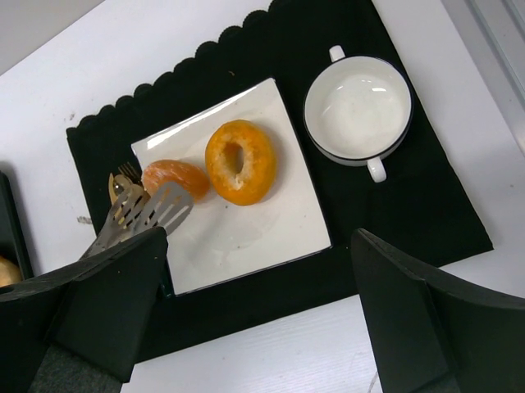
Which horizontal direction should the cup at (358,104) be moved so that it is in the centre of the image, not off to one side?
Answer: Left
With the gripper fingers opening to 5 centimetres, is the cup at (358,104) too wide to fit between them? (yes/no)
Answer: Yes
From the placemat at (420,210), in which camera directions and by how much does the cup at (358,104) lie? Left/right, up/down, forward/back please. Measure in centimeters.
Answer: 6.1 centimetres to the left, 11.6 centimetres up, 1.5 centimetres forward
